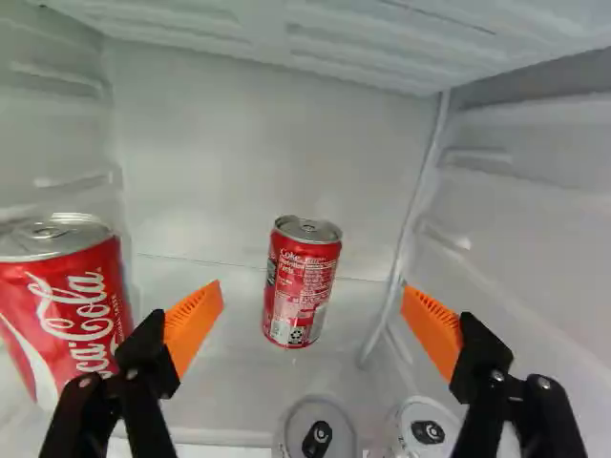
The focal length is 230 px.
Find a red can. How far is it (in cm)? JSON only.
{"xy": [304, 245], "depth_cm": 15.9}
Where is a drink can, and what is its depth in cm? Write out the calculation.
Position in the image: (315, 428)
Edge pixels: (279, 426), (353, 426)
Span in the image = 353 - 279 = 74 px
Actual span ≈ 5.4 cm
Depth = focal length × actual span / span in the image = 230 × 5.4 / 74 = 16.8 cm
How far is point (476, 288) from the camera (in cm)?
21.1
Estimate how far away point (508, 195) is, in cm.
19.1
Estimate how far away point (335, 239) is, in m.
0.17
